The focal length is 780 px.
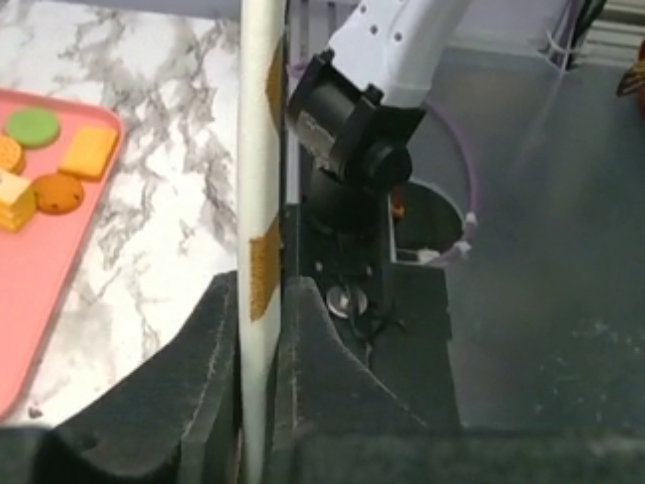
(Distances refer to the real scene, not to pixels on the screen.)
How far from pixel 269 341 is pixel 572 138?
0.71 meters

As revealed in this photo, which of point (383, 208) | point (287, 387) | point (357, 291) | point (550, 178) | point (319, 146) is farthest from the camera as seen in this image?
point (550, 178)

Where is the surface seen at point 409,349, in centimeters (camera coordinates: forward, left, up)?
(56.9, -6.2, -7.6)

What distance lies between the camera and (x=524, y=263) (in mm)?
644

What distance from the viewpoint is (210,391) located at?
0.09 m

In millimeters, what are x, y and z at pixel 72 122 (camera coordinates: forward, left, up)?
(663, 216, 103)

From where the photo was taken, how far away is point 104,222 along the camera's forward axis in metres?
0.60

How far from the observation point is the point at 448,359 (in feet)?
1.87

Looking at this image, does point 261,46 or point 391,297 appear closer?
point 261,46

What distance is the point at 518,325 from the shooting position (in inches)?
23.65

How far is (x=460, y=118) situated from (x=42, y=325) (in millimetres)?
431

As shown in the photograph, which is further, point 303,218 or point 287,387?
point 303,218

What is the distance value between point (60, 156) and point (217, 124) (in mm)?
141

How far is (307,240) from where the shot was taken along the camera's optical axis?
1.995ft

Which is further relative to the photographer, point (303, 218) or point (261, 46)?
point (303, 218)

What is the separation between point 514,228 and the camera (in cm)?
66.8

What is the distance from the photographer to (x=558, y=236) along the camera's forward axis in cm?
67.1

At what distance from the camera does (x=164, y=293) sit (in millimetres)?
568

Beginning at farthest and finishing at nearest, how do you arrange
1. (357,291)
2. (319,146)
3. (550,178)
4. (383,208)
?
(550,178) → (383,208) → (357,291) → (319,146)

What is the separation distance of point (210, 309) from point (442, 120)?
65.0cm

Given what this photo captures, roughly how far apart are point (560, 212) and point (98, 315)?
400 millimetres

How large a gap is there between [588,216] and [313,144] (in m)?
0.29

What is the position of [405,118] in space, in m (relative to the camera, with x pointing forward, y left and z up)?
(0.527, -0.056, 0.084)
